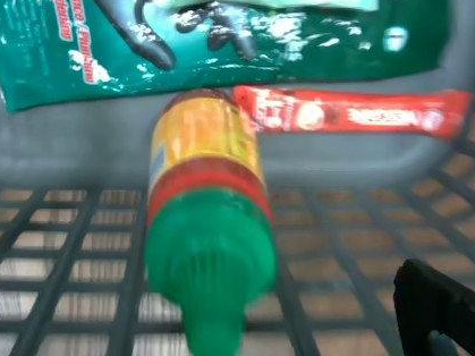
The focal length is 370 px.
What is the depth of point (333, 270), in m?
0.186
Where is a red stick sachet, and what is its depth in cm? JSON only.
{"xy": [351, 116], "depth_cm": 24.0}
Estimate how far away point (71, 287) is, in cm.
16.9
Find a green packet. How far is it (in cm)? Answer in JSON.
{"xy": [67, 50], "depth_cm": 22.0}
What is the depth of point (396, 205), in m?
0.235
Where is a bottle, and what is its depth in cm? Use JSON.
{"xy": [205, 179], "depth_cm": 12.2}
